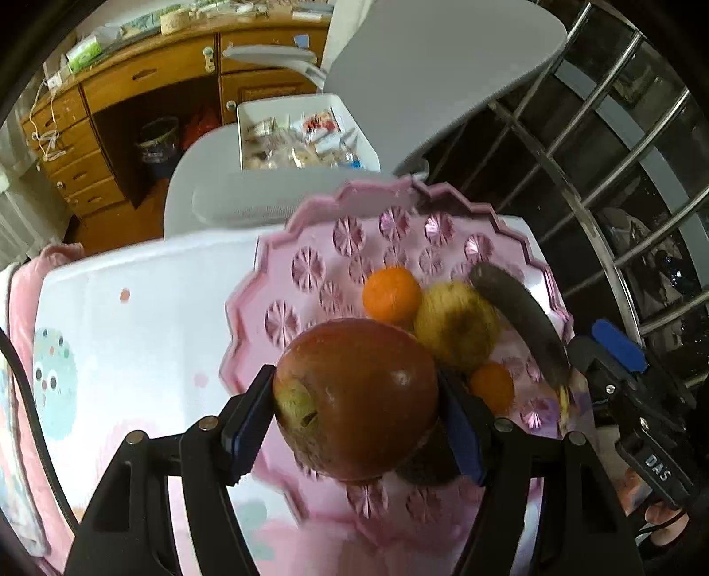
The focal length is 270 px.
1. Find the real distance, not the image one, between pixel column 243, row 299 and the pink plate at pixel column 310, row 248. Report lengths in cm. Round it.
6 cm
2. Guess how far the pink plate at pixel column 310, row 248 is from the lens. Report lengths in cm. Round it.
19 cm
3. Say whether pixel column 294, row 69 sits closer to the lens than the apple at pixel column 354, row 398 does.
no
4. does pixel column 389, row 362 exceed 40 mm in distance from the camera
yes
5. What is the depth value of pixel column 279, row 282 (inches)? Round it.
7 in
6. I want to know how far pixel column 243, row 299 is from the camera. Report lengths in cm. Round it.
14 cm
